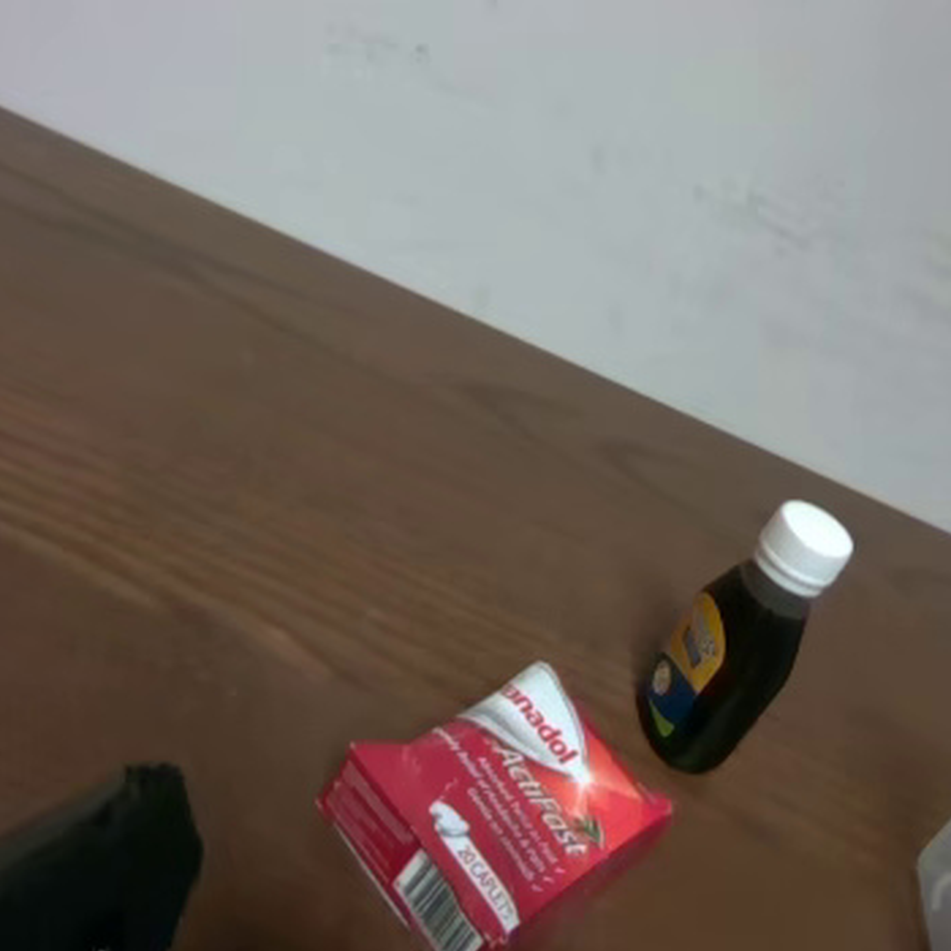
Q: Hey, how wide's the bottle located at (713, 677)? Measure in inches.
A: 1.7
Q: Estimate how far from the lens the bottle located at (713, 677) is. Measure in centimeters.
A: 32.6
